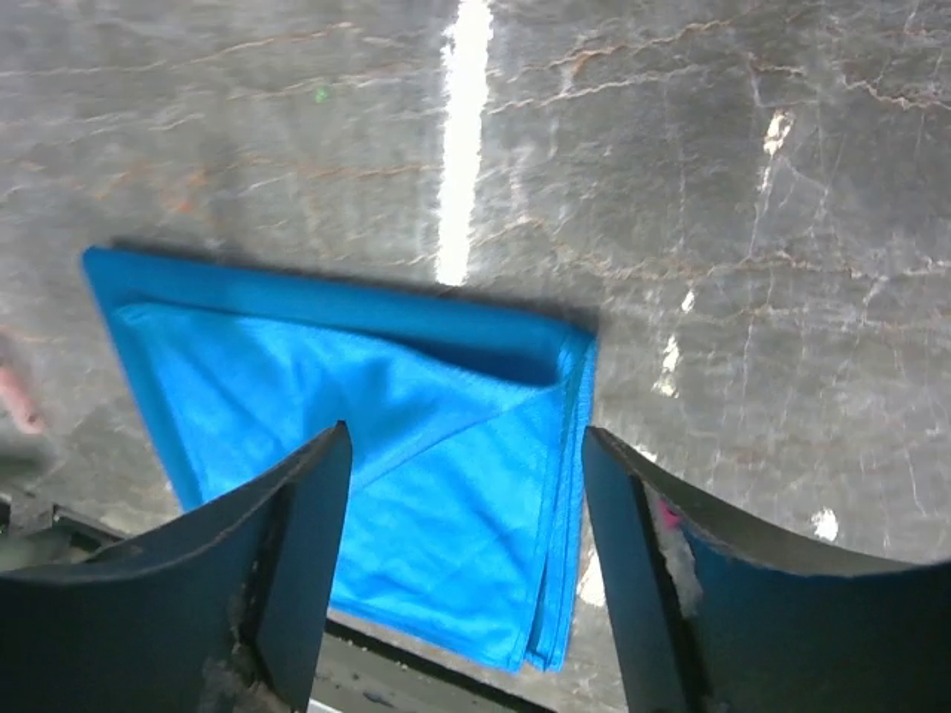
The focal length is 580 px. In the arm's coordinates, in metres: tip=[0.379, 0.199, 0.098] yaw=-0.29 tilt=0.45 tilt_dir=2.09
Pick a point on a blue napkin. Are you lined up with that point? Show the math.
Blue napkin: at (461, 397)
Going straight down, the gripper lands at: (543, 295)
Error right in the image ≈ -0.029 m
Error up in the image ≈ -0.046 m
Image right, in the arm's axes = (cos(yaw), sin(yaw)) = (cos(-0.29), sin(-0.29)) = (0.958, -0.286)
Image up, in the arm's axes = (-sin(yaw), cos(yaw)) = (0.286, 0.958)
Move = error right · image right + error up · image up = -0.029 · (0.958, -0.286) + (-0.046) · (0.286, 0.958) = (-0.041, -0.036) m
Goal = tip + move = (0.379, 0.199) + (-0.041, -0.036) = (0.338, 0.163) m
Distance to move = √((-0.041)² + (-0.036)²) = 0.055 m
Lined up (within 0.02 m)? 0.055 ≥ 0.02, so no
